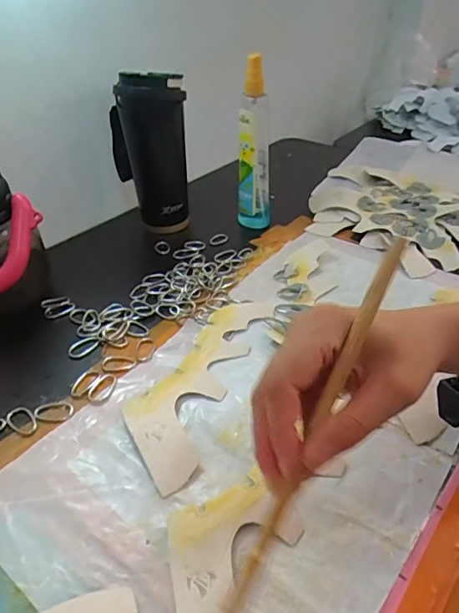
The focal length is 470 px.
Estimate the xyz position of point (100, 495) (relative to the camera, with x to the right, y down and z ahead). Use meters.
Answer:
(-0.095, 0.139, 0.347)

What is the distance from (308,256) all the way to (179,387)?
0.803ft

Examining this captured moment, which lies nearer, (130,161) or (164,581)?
(164,581)

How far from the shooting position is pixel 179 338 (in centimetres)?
47.9

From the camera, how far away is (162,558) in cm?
30.9

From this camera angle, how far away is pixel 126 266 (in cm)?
65.4

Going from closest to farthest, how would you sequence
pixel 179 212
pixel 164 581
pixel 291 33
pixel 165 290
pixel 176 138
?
1. pixel 164 581
2. pixel 165 290
3. pixel 176 138
4. pixel 179 212
5. pixel 291 33

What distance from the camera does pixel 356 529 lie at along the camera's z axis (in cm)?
31.8

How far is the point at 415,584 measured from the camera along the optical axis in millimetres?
290

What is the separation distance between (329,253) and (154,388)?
0.295 meters

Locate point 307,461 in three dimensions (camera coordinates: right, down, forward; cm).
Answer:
(3.7, 7.4, 22.6)

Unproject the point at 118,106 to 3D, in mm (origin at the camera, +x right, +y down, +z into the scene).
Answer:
(-139, -250, 588)

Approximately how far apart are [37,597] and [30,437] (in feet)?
0.431

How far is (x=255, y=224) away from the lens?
67.7 centimetres

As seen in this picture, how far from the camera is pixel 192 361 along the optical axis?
0.447 m

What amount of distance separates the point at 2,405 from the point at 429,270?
1.602 ft

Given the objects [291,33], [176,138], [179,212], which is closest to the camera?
[176,138]

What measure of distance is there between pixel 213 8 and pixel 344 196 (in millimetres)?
295

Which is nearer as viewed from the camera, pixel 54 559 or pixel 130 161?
pixel 54 559

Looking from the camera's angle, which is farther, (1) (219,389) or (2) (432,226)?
(2) (432,226)

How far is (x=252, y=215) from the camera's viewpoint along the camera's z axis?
0.668 metres

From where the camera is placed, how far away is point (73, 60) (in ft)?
1.901
